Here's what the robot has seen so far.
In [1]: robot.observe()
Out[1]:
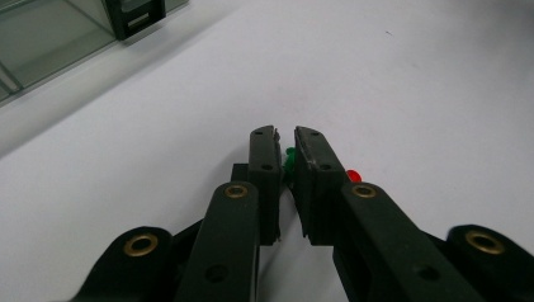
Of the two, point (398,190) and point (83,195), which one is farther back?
point (398,190)
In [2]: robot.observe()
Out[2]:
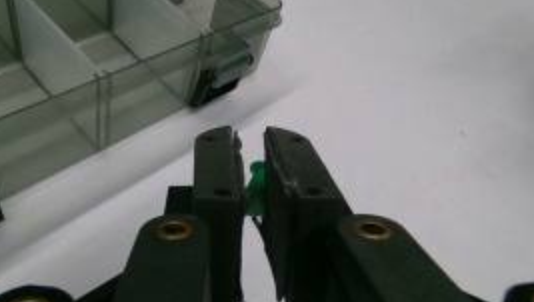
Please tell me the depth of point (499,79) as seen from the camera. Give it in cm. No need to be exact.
30
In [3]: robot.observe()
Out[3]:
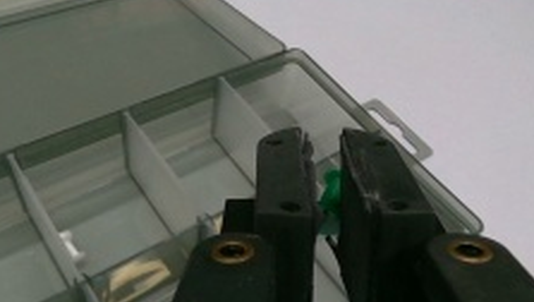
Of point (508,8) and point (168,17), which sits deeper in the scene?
point (508,8)
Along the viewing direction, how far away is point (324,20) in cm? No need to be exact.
35
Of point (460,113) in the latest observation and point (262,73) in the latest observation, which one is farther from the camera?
point (460,113) in the latest observation
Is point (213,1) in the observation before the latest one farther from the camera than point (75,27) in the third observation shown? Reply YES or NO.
NO
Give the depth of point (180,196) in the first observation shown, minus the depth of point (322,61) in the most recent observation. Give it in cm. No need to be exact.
-22
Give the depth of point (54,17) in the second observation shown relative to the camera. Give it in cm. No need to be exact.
19
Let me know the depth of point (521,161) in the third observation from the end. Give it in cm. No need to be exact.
14
